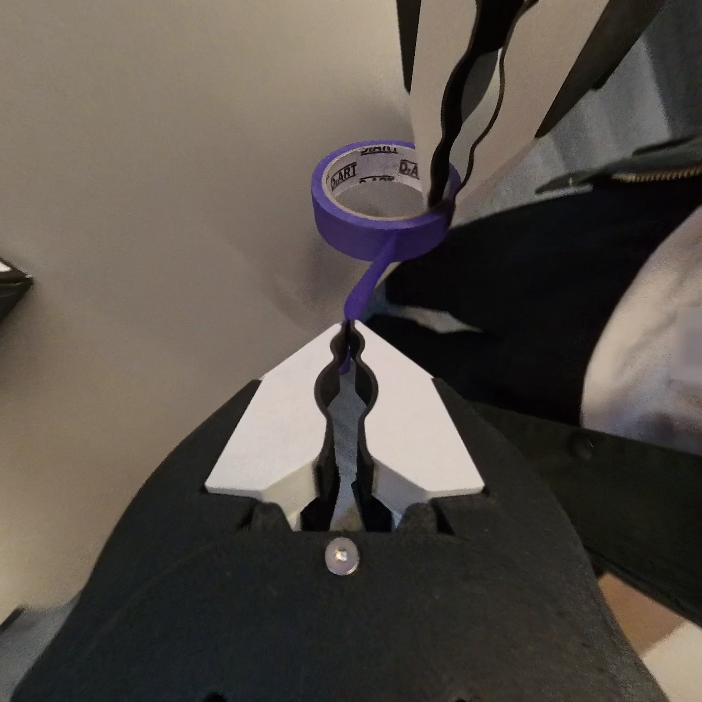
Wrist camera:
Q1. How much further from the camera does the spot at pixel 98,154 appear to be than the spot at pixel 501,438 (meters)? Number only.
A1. 0.130

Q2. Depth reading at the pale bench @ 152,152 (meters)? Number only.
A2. 0.212

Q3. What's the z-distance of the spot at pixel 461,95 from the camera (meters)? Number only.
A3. 0.139

